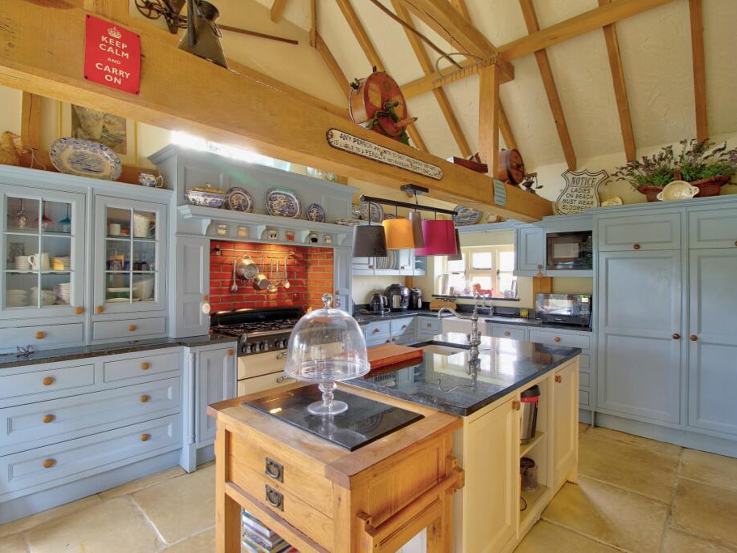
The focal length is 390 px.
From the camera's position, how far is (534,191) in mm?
4194

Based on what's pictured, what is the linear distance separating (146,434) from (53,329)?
3.08ft

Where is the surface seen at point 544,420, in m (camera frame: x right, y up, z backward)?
(1.09, -0.89, -2.38)

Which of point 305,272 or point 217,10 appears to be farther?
point 305,272

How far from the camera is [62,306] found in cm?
264

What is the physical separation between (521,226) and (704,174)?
1.68m

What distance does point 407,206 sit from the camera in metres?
2.18

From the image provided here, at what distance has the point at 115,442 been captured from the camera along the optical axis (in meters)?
2.65

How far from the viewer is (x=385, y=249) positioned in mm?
1914

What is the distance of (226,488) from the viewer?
1586 mm

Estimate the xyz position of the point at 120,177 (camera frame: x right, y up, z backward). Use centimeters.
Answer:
(-199, 79, -315)

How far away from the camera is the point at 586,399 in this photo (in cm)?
383

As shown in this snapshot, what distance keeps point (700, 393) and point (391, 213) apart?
3737 mm

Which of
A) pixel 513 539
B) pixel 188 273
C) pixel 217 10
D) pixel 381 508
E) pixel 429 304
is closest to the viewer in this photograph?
pixel 381 508

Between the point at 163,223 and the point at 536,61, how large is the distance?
3800 millimetres

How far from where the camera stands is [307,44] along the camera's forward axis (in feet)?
15.6

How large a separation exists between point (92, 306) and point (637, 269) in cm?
451

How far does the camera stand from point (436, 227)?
2232 millimetres

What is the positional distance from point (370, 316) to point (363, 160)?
297 centimetres

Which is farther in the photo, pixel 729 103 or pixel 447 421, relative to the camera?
pixel 729 103

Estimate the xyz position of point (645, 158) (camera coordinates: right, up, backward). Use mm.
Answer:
(2721, 1162, -3784)

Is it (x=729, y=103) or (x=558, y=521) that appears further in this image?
(x=729, y=103)

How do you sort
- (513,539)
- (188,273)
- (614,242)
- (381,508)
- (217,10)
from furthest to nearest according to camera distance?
1. (614,242)
2. (188,273)
3. (513,539)
4. (217,10)
5. (381,508)
